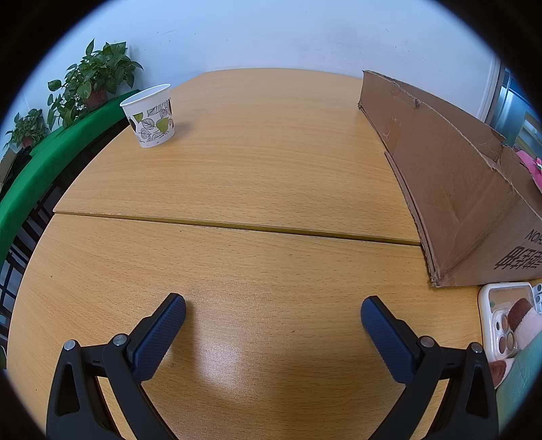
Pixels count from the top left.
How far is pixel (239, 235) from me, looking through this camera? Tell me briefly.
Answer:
The depth of pixel (239, 235) is 0.151m.
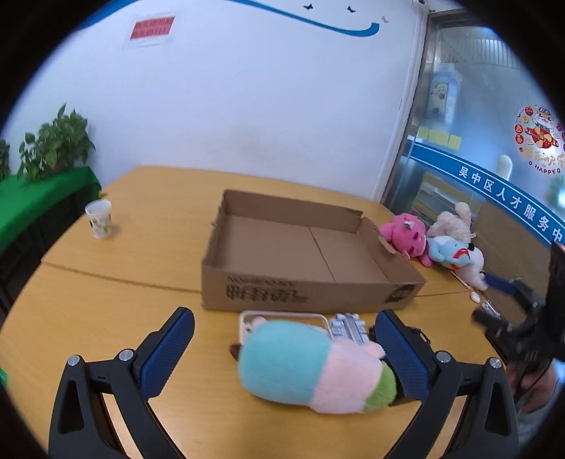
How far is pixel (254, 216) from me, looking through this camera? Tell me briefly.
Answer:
The depth of pixel (254, 216) is 0.623m.
